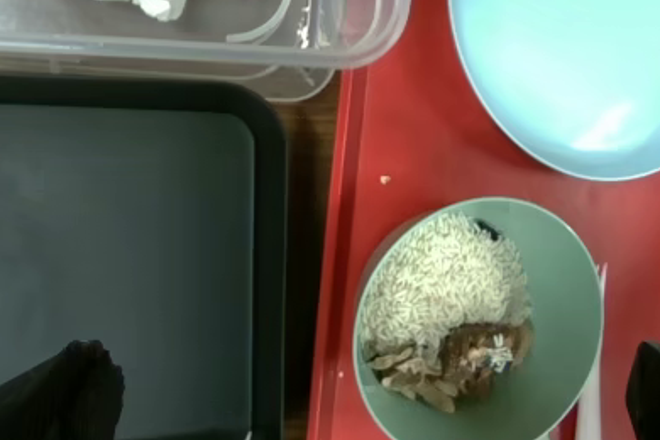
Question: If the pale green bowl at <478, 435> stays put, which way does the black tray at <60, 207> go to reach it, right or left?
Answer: Right

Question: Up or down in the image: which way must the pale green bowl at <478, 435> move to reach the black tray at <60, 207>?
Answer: Up

